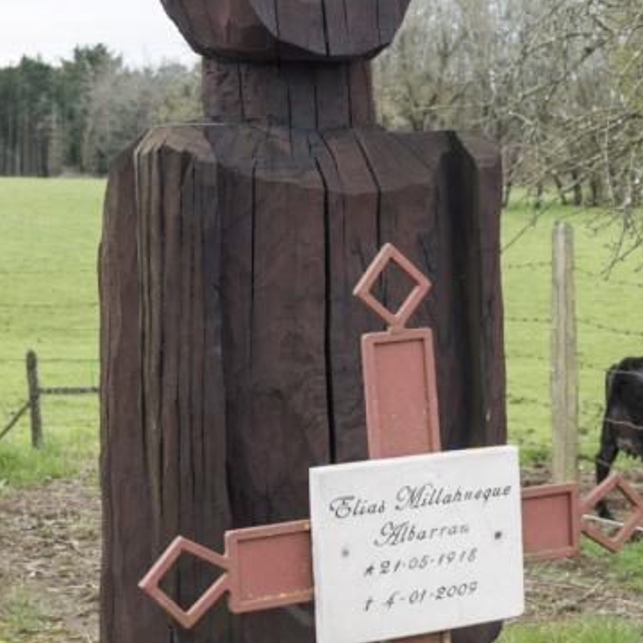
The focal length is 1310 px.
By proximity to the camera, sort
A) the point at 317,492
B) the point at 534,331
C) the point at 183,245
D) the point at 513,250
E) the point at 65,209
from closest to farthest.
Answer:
the point at 317,492 → the point at 183,245 → the point at 534,331 → the point at 513,250 → the point at 65,209

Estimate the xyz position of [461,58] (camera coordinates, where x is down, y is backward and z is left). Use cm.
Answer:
(-549, -2705, -292)

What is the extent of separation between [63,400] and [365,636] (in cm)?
1301

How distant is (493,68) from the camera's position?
25.1ft

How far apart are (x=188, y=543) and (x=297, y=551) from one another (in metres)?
0.21

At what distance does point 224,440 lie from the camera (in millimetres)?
2815

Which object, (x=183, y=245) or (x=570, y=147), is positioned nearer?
(x=183, y=245)

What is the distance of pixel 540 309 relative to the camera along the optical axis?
71.7 ft

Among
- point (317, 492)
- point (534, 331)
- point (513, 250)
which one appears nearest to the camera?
point (317, 492)

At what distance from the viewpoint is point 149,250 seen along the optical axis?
287 centimetres

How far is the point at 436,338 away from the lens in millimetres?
3126

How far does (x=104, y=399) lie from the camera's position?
3051 millimetres

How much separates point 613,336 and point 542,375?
116 inches

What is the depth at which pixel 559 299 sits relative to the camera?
784 centimetres

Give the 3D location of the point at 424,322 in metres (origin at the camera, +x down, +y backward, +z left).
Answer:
(0.00, -3.11, -0.24)

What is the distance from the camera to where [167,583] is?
2815 mm

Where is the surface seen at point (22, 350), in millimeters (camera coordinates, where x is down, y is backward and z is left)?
(416, -18660, 4257)

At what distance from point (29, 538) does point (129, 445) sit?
466 centimetres

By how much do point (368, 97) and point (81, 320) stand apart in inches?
750

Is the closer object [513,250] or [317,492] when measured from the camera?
[317,492]

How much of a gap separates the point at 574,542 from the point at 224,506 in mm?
741

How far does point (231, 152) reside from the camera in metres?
2.95

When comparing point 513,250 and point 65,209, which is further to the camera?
point 65,209
